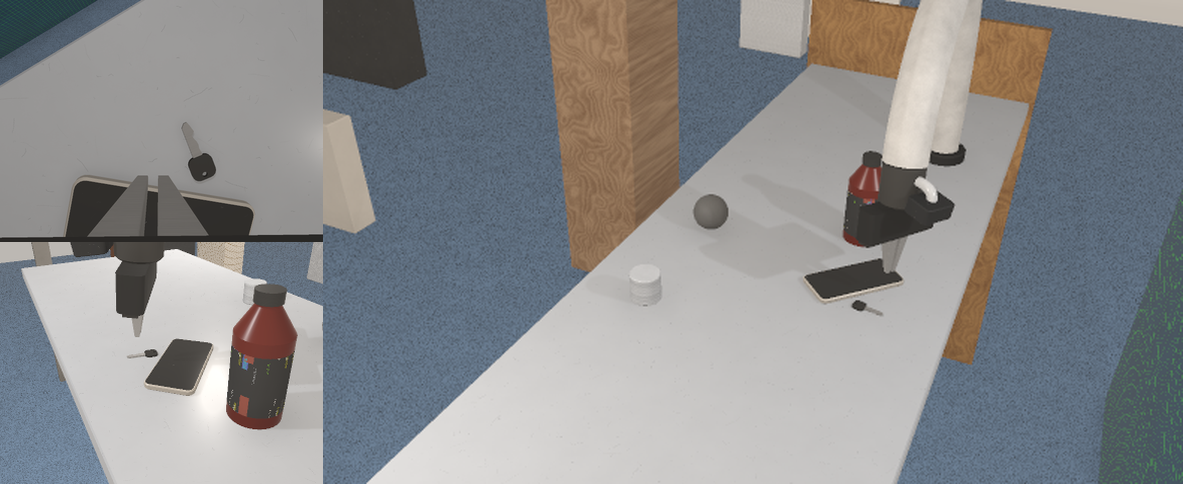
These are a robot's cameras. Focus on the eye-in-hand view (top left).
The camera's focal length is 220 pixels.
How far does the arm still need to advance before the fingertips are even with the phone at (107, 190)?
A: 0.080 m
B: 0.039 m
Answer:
B
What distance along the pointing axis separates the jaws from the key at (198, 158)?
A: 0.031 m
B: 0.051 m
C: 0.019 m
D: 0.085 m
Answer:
B
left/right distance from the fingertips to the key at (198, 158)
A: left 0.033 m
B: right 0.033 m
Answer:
B
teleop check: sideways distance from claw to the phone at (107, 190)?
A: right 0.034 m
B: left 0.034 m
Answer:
B
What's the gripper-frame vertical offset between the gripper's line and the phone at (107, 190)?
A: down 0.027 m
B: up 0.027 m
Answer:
A
